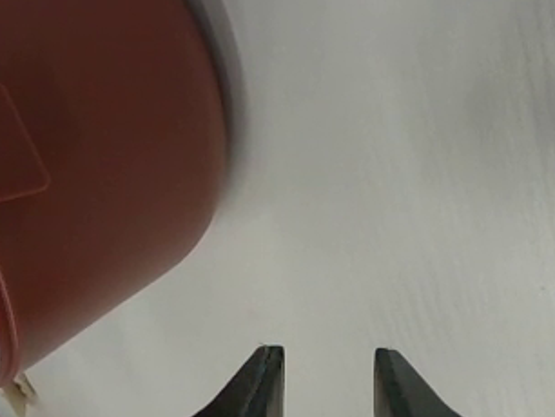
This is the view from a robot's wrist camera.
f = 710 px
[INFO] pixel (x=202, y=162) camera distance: 22.1 centimeters
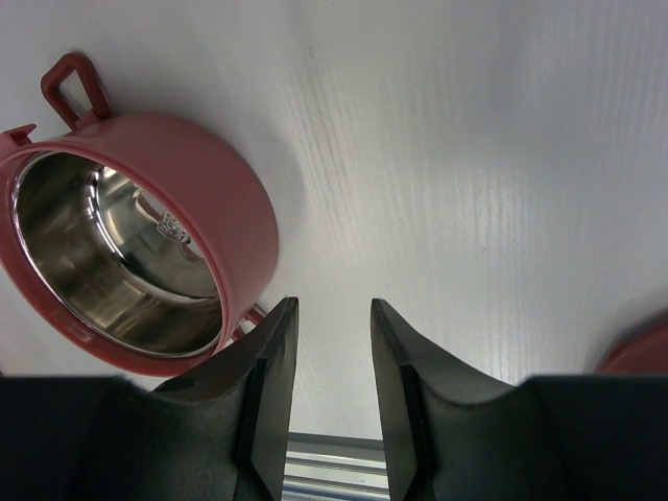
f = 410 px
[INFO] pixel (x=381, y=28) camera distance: 18.1 centimeters
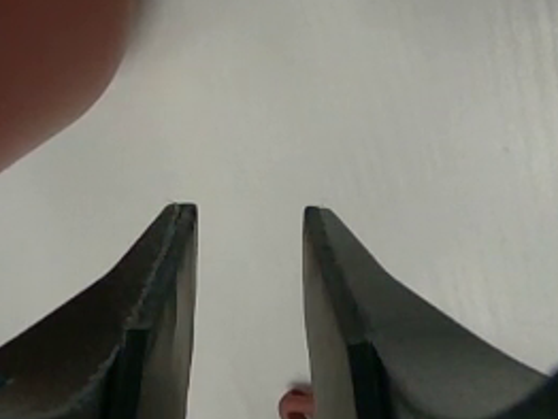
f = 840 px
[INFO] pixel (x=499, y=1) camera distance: 17.0 centimeters
